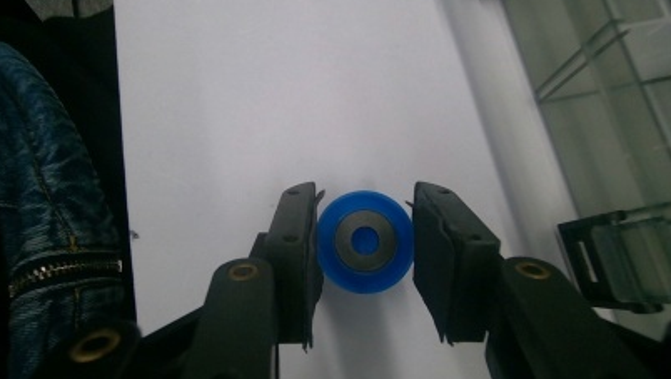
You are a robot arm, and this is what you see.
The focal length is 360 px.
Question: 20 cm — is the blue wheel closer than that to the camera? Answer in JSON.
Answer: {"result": true}

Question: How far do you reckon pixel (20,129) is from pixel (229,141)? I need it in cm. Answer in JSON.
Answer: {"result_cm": 13.1}

